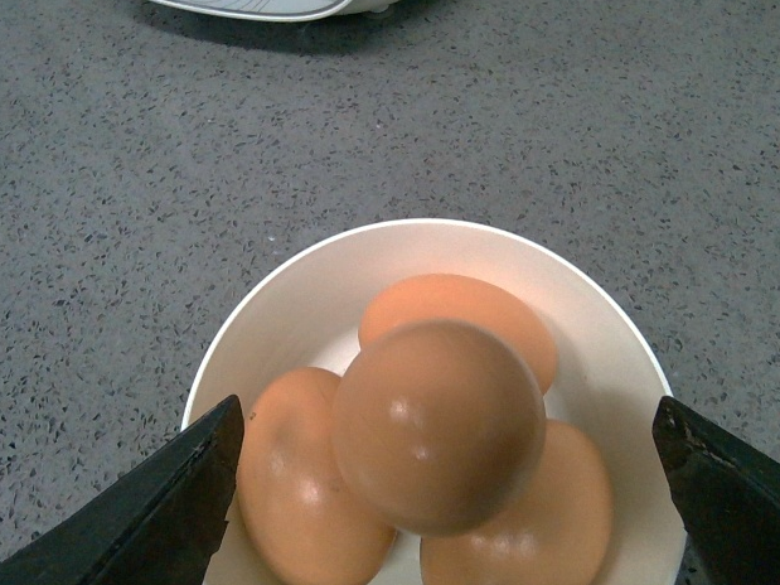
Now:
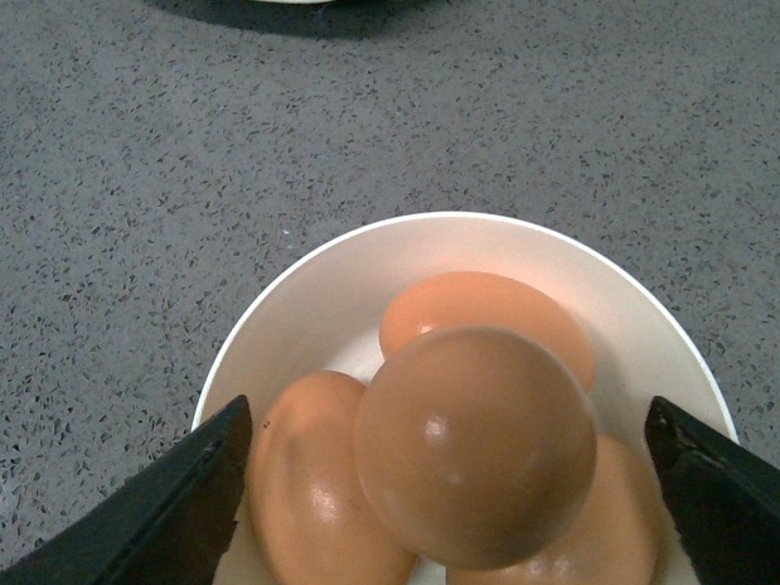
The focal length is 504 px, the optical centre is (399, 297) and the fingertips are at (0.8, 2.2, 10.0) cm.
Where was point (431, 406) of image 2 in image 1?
[398, 390]
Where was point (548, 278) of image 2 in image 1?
[515, 279]
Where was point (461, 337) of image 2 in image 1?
[425, 329]
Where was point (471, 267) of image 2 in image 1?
[445, 270]
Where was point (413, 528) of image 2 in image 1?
[385, 499]
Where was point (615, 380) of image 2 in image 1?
[577, 372]
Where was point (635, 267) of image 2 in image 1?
[600, 270]
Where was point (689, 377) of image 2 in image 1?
[640, 369]
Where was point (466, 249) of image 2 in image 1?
[439, 253]
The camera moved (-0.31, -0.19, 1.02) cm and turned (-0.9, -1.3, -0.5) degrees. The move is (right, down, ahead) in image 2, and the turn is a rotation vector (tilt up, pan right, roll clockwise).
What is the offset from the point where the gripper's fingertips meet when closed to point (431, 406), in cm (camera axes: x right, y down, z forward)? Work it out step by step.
Same point in image 1: (398, 390)
Lens distortion: small
With the camera's turn undone = (398, 390) rotated by (0.9, 1.3, 0.5) degrees = (409, 382)
Parallax in y = 382 - 406 = -24 px
Pixels from centre = 382 - 297 = 85 px
Depth = (focal length * move down - pixels from centre * move ahead) / parallax = (504 * (-0.19) - 85 * 1.02) / (-24) = (-95.76 - 86.7) / (-24) = -182.46 / (-24) = 7.6 cm
Right of the camera = (x - centre x) * depth / focal length = (431 - 399) * 7.6 / 504 = 0.5 cm
Down from the camera = (y - centre y) * depth / focal length = (406 - 297) * 7.6 / 504 = 1.6 cm
Offset = (right, down, depth) - fingertips = (0.5, 1.6, 7.6) - (0.8, 2.2, 10.0) = (-0.3, -0.6, -2.4) cm
Between the fingers? maybe
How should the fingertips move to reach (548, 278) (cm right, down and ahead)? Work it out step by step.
Same point in image 1: (515, 279)
Lens distortion: small
With the camera's turn undone = (515, 279) rotated by (0.9, 1.3, 0.5) degrees = (527, 272)
Parallax in x = 527 - 548 = -21 px
Pixels from centre = 527 - 399 = 128 px
Depth = (focal length * move right - pixels from centre * move ahead) / parallax = (504 * (-0.31) - 128 * 1.02) / (-21) = (-156.24 - 130.56) / (-21) = -286.8 / (-21) = 13.7 cm
Right of the camera = (x - centre x) * depth / focal length = (548 - 399) * 13.7 / 504 = 4.1 cm
Down from the camera = (y - centre y) * depth / focal length = (278 - 297) * 13.7 / 504 = -0.5 cm
Offset = (right, down, depth) - fingertips = (4.1, -0.5, 13.7) - (0.8, 2.2, 10.0) = (3.3, -2.7, 3.7) cm
Between the fingers? no
